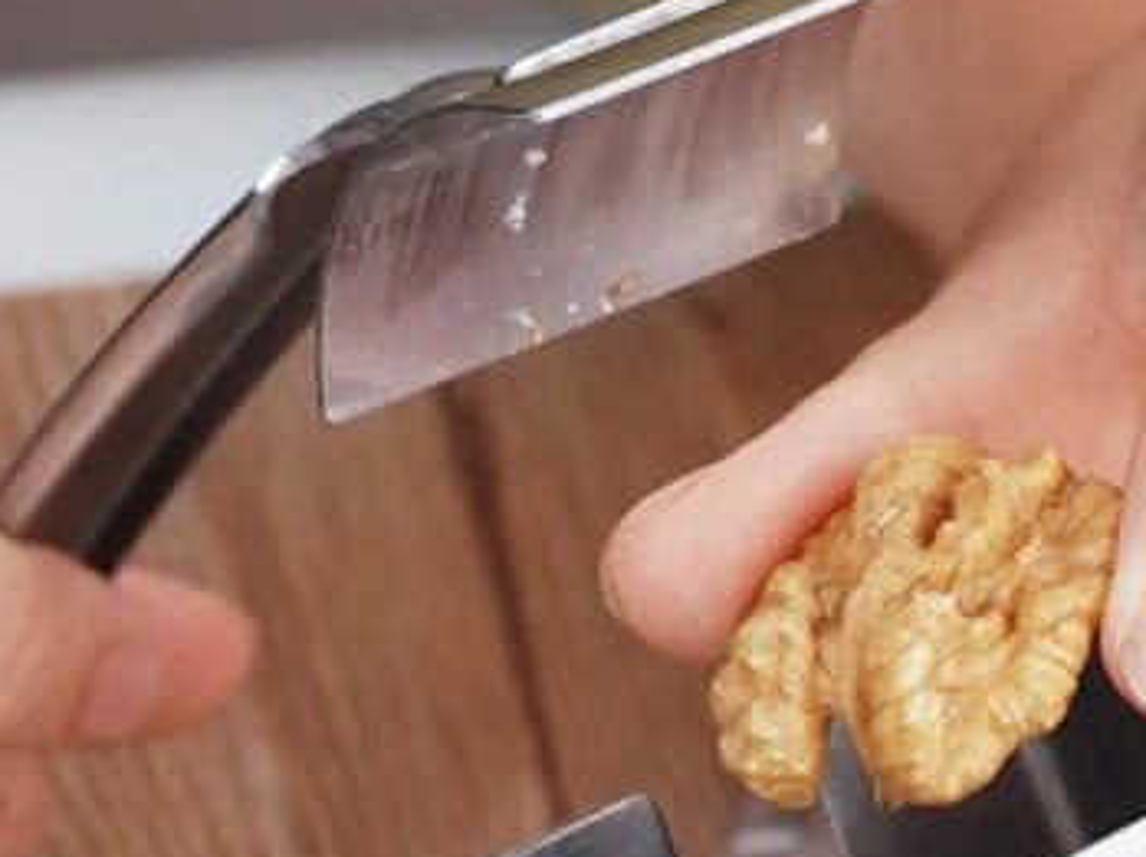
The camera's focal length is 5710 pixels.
From the camera's viewpoint, the farther of point (1029, 494) and point (87, 461) is point (87, 461).
From the lens, the walnut half is about 15.2in away.
The Euclidean distance from point (1029, 494) to the walnut half near (921, 625) measures 0.7in.
The camera sees point (773, 215) at a depth of 16.6in.
The camera depth at point (914, 832) is 16.4in.
